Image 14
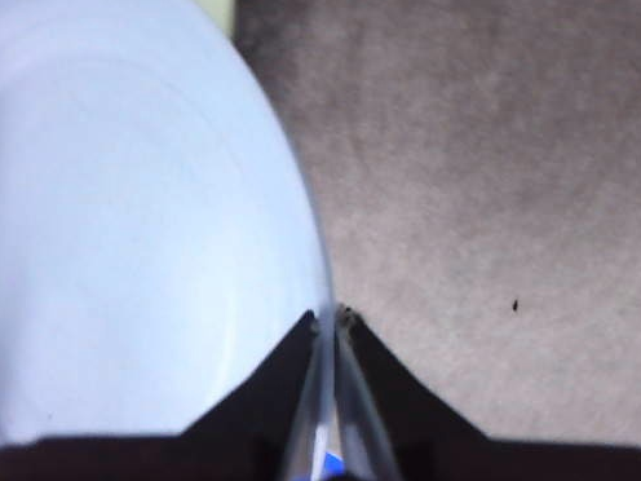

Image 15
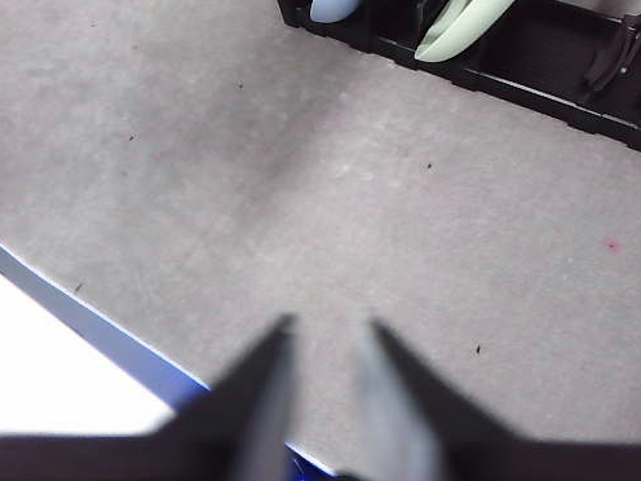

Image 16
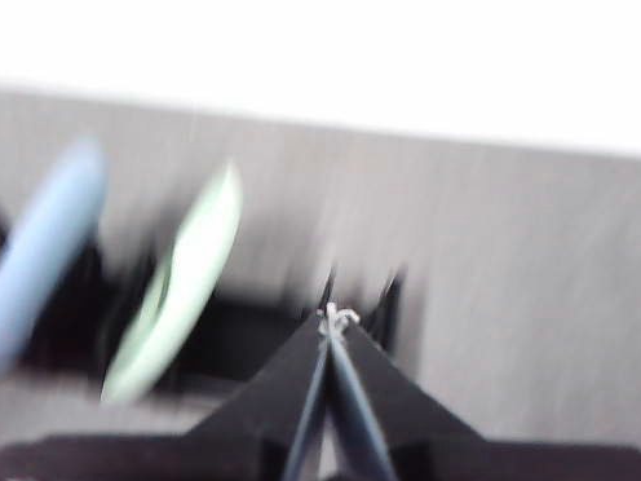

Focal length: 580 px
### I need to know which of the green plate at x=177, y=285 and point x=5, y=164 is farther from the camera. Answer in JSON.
{"result": "point x=5, y=164"}

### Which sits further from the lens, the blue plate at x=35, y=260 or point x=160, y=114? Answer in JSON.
{"result": "point x=160, y=114"}

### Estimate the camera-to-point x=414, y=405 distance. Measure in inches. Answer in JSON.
{"result_in": 3.5}

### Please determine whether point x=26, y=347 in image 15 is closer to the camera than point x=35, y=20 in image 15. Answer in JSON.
{"result": true}

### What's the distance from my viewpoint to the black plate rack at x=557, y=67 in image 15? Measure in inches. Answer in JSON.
{"result_in": 20.2}

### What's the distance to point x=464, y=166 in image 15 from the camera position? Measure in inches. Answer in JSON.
{"result_in": 19.7}

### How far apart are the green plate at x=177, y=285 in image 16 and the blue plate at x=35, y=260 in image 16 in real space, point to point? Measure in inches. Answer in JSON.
{"result_in": 4.5}

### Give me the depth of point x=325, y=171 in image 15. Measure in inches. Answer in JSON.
{"result_in": 20.7}

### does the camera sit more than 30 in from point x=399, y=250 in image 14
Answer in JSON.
{"result": false}

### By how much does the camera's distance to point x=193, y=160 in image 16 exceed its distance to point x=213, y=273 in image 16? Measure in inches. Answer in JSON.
{"result_in": 12.0}

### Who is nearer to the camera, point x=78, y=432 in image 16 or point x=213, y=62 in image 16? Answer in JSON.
{"result": "point x=78, y=432 in image 16"}

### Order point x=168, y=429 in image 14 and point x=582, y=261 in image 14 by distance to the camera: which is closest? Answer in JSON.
{"result": "point x=168, y=429 in image 14"}

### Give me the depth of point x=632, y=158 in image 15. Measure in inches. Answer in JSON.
{"result_in": 18.6}

